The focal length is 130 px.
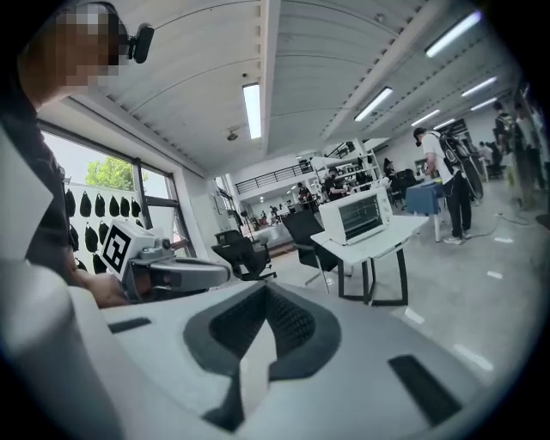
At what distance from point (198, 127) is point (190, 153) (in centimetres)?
82.1

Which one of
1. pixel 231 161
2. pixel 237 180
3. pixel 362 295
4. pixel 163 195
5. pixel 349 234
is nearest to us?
pixel 349 234

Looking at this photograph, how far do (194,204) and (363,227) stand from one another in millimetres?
2686

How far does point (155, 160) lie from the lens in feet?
5.43

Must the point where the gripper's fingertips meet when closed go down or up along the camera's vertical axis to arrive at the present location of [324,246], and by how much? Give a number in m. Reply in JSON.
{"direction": "down", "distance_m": 0.132}

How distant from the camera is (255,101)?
1.34 m

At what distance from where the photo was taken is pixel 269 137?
9.716 feet

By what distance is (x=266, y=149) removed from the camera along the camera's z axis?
3.17m

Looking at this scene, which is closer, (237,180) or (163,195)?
(163,195)

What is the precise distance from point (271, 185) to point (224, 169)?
5.280ft

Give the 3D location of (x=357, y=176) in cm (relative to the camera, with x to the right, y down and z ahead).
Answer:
(249.5, -125.3, 321.4)

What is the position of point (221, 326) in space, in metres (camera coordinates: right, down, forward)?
(-0.030, 0.065, 0.063)

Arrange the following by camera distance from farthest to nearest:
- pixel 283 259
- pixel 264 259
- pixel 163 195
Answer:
pixel 283 259 > pixel 163 195 > pixel 264 259

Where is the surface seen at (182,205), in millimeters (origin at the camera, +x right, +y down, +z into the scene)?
(-1777, -294, 2348)

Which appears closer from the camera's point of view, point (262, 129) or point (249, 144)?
point (262, 129)

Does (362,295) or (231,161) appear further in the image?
(231,161)

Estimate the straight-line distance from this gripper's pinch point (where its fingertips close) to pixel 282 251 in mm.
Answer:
3479

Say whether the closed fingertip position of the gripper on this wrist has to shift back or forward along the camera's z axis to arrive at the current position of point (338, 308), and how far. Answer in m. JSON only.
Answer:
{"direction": "back", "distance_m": 0.040}

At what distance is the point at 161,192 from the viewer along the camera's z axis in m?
2.06

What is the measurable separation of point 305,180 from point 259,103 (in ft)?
10.52

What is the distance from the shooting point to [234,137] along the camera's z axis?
1950 mm

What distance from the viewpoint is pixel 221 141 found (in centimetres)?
243.7

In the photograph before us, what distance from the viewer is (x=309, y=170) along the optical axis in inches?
169.27

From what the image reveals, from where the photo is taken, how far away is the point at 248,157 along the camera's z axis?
136.97 inches

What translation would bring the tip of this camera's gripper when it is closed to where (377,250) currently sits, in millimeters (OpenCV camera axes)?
(544, 98, 424)

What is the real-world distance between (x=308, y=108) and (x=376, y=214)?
8.834 feet

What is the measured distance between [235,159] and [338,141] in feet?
10.79
